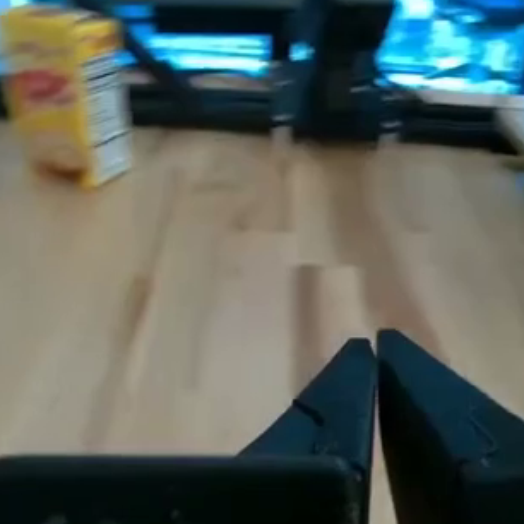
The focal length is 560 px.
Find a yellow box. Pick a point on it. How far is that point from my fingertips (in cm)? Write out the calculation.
Where the fingertips would meet: at (376, 350), depth ≈ 10.9 cm
Yellow box: at (67, 89), depth ≈ 40.0 cm
Ahead = object depth - fingertip depth = 40.0 - 10.9 = 29.1 cm
Right of the fingertips ≈ -19.5 cm
Down from the fingertips ≈ -13.9 cm
Straight-line distance = √(ahead² + right² + down²) = √(29.1² + (-19.5)² + (-13.9)²) = 37.7 cm
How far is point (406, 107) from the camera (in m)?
0.588
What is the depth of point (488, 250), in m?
0.422
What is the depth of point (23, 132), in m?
0.439
